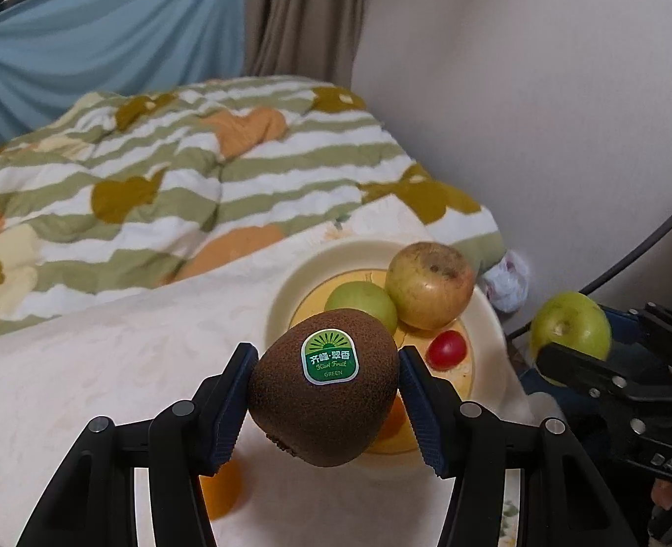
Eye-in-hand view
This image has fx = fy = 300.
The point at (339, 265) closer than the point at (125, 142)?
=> yes
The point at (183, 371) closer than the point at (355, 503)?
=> no
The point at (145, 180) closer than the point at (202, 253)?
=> no
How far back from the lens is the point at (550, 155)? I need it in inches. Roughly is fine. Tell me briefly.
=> Estimated at 21 in.
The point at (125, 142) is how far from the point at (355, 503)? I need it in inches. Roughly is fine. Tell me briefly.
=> About 37 in apart.
